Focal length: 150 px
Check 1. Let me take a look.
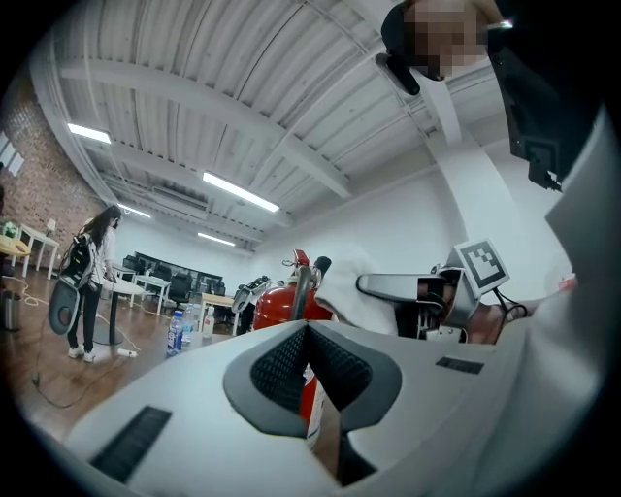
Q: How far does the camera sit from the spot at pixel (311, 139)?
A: It's about 1.72 m away.
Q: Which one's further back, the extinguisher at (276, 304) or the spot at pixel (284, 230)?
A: It would be the spot at pixel (284, 230).
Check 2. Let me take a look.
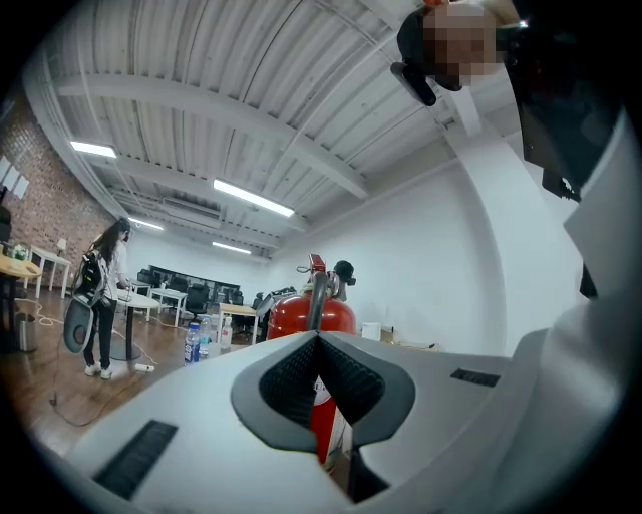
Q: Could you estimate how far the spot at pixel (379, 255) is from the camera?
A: Maybe 2.10 m.
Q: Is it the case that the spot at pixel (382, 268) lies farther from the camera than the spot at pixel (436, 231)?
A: yes
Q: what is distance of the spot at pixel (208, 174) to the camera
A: Maybe 2.20 m.
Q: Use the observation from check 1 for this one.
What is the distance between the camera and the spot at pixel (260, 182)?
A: Approximately 2.63 m.
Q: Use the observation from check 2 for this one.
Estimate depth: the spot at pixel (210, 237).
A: Approximately 4.43 m.
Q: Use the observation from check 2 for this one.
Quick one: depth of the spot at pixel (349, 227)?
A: Somewhere near 2.68 m.
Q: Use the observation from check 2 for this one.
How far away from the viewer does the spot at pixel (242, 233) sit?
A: 4.44 m, roughly.
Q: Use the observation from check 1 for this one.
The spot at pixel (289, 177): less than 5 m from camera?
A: yes
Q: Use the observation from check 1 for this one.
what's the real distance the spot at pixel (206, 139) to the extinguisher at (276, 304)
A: About 2.71 m.
